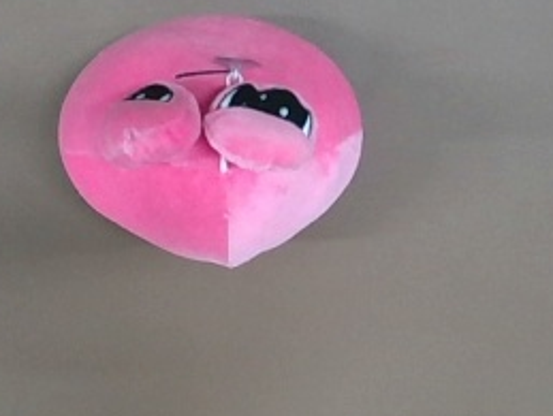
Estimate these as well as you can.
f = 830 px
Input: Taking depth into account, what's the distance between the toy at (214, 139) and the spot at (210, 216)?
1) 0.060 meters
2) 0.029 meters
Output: 1
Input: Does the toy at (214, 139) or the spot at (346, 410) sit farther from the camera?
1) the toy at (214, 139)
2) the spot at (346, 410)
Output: 2
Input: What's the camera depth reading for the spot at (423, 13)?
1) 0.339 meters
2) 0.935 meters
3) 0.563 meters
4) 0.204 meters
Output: 3
